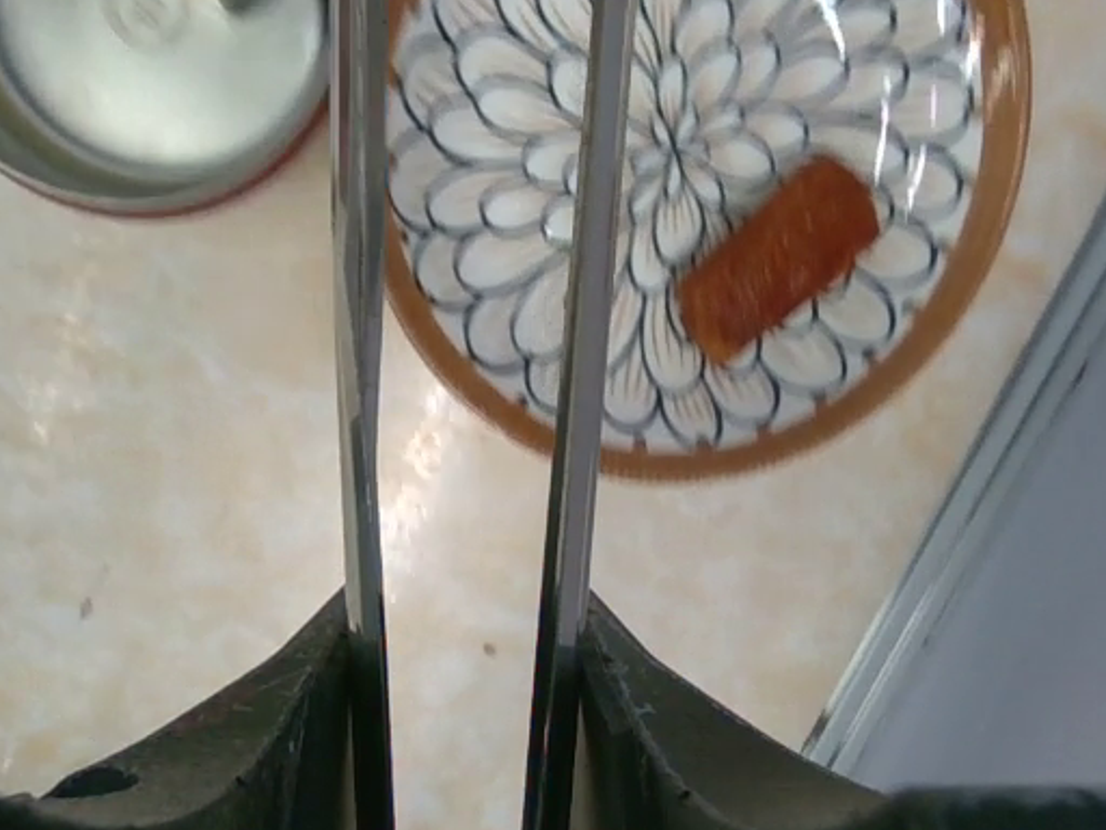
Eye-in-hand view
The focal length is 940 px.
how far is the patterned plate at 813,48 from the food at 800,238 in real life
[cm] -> 5.9 cm.
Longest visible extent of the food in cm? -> 7.4 cm.
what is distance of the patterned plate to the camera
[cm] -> 29.1 cm.
